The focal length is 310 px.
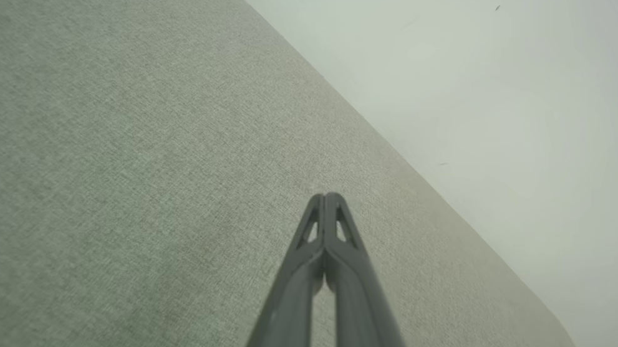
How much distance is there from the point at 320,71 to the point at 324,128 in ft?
1.060

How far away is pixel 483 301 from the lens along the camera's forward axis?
13.13 inches

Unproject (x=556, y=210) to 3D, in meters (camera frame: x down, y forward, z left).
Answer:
(0.083, 0.639, -0.555)

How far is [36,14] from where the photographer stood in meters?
0.187

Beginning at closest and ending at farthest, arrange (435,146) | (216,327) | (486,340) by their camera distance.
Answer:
(216,327) < (486,340) < (435,146)

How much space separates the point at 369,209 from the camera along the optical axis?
11.22 inches

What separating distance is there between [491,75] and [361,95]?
241 millimetres

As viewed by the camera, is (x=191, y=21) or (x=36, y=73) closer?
(x=36, y=73)

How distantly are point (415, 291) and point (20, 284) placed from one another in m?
0.261

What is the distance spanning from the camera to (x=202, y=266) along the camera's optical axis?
16.1cm

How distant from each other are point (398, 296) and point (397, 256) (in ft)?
0.129

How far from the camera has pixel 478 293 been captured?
1.109 ft

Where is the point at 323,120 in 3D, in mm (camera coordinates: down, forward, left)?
(-58, 340, -16)

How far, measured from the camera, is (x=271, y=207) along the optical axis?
212mm

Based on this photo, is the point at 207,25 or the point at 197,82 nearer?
the point at 197,82

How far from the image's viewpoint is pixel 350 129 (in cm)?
37.5

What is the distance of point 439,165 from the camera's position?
0.652 metres

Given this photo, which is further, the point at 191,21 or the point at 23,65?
the point at 191,21

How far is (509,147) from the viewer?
1.968 feet

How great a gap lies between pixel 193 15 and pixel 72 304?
0.274m

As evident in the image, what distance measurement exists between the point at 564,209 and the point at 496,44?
40.5 cm

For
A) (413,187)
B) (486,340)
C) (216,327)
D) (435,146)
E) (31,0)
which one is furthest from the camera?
(435,146)

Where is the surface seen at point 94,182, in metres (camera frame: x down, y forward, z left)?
(0.004, 0.152, 0.107)
